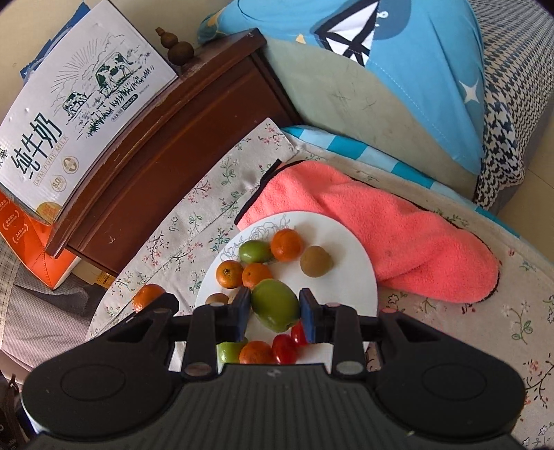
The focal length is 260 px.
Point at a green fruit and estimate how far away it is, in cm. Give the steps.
Pixel: (274, 302)
Edges: (258, 318), (292, 290)
Size in pixels = √((292 − 258)² + (318 − 290)²) = 44 px
Physical size ≈ 2.3 cm
Depth = focal length × physical size ÷ size in pixels = 260 × 2.3 ÷ 44 = 13.6 cm
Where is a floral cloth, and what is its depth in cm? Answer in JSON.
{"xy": [185, 258], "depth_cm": 36.8}
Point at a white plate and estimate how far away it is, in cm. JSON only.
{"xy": [350, 285], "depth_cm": 20.5}
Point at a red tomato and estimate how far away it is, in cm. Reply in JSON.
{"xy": [283, 345], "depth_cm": 19.9}
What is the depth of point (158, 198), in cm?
38.4
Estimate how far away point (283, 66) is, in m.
0.330
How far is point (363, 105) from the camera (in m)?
0.256
